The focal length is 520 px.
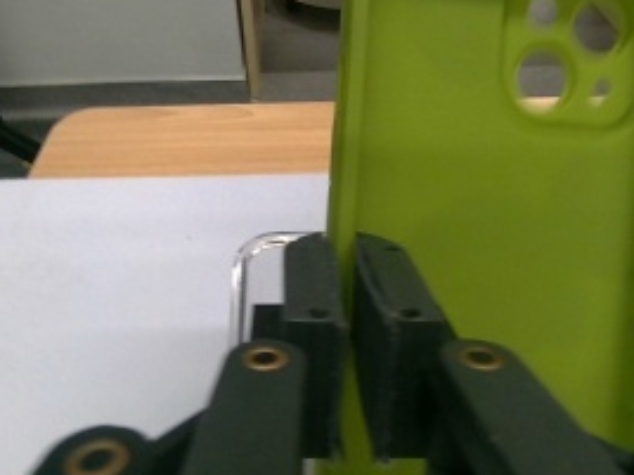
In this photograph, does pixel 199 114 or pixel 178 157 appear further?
pixel 199 114

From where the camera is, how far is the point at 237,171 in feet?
0.958

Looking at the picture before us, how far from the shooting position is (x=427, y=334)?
7.8 cm

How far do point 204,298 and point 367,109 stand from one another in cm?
11.5

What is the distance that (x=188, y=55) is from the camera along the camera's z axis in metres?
1.285

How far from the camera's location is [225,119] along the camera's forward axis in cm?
32.9

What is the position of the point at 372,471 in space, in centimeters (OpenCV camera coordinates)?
(1.4, 5.8, 12.8)

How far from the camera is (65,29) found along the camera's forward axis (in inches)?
47.53

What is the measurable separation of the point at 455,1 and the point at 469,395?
4.77 inches

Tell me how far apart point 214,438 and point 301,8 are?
74.38 inches

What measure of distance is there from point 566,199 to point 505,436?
108mm

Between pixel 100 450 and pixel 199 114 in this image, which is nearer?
pixel 100 450

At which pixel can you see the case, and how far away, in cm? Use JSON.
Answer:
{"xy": [495, 237], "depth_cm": 14.3}

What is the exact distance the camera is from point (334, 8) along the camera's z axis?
5.790 feet

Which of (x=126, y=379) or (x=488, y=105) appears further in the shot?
(x=126, y=379)

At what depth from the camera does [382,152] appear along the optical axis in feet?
0.455

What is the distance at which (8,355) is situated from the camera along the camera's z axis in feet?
0.635

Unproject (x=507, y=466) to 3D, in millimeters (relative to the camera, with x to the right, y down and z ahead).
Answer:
(20, 24, 54)
